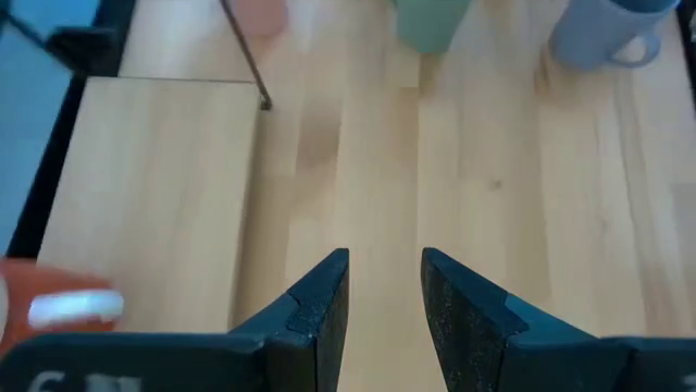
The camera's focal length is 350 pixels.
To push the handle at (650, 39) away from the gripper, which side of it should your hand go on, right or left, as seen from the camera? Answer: left
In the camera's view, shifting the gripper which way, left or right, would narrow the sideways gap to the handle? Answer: right
